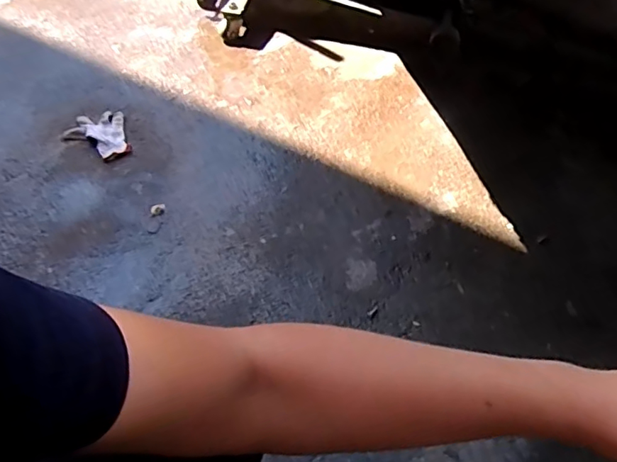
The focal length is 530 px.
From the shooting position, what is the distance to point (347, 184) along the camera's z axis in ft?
3.679

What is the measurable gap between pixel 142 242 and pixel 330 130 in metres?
0.507

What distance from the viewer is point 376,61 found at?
138.0 centimetres

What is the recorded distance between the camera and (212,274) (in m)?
0.988

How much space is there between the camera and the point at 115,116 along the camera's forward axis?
49.41 inches

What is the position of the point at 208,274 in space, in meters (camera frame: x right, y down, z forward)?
(-0.188, 0.082, 0.986)

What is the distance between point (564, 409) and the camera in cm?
34.5

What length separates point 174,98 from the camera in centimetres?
131.1

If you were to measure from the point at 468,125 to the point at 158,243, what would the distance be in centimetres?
78.5

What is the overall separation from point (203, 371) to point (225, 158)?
88.1cm

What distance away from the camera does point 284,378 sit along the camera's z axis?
352 millimetres

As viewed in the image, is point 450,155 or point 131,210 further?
point 450,155

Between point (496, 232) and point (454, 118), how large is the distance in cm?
36.5

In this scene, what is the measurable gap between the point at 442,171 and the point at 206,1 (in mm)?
835

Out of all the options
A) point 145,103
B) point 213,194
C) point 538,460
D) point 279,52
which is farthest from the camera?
point 279,52

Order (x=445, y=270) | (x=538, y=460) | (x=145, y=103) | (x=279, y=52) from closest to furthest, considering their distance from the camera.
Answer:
(x=538, y=460), (x=445, y=270), (x=145, y=103), (x=279, y=52)

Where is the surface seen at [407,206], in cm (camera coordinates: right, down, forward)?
(20.4, -5.0, 108.4)

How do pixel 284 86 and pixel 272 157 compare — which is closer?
pixel 272 157

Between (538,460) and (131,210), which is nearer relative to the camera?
(538,460)

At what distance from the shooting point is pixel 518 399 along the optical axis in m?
0.351

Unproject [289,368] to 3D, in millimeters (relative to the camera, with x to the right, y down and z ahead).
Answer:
(-13, 93, 355)

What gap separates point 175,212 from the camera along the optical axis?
1074 mm

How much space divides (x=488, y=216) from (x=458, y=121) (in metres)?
0.318
